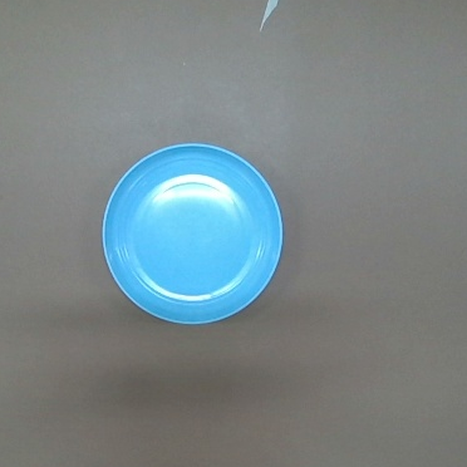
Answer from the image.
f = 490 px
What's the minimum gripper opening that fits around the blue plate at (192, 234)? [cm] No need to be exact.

approx. 20cm

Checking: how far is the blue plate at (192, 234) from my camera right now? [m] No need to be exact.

approx. 0.55m

